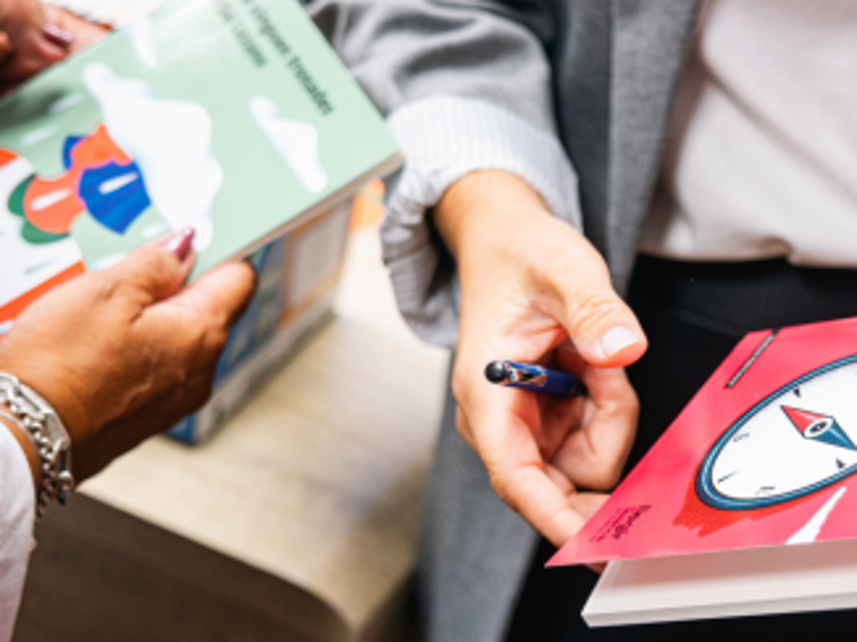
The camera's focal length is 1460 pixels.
Which of these is closer to the viewer: the green book at column 116, row 169 or the pen at column 534, row 377? Reply in plain English. The pen is nearer.
What distance separates the spot at pixel column 67, row 372 from the camera? Reply in plain English. 565 millimetres or so.
Is distance camera to the spot at pixel column 140, row 545 smaller than 500 millimetres? Return a boolean. false
What depth would a depth sensor at the camera report for the spot at pixel column 240, row 448? Reply in plain English. It's about 792 millimetres away.
i need the depth for the spot at pixel column 540, row 253
Reply in plain English. Estimated at 542 millimetres.
What distance separates the pen at column 534, row 377 from the green book at column 116, row 169? Reply in plain English. It comes to 229 millimetres.
Compute the norm of the vector from the spot at pixel column 67, row 372 to the spot at pixel column 240, row 448. Reply in plain English. 231 millimetres or so.
